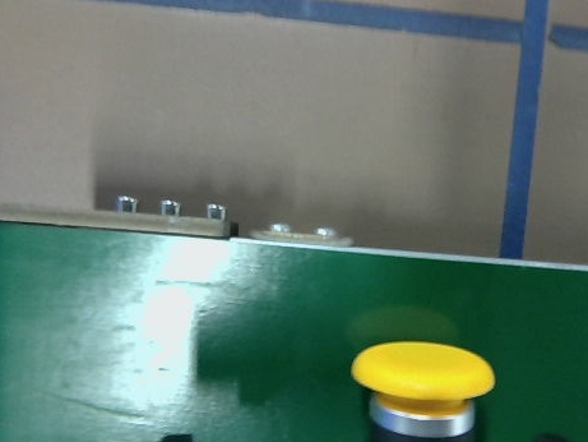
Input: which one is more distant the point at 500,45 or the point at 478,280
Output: Probably the point at 500,45.
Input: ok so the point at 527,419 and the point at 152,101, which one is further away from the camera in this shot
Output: I think the point at 152,101.
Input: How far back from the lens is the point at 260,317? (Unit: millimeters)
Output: Its depth is about 184 millimetres.
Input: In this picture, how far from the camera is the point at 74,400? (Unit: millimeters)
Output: Its depth is about 185 millimetres.
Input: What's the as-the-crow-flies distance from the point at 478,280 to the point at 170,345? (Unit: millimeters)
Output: Straight line: 98 millimetres.
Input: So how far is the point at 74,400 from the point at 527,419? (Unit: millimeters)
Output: I get 142 millimetres.
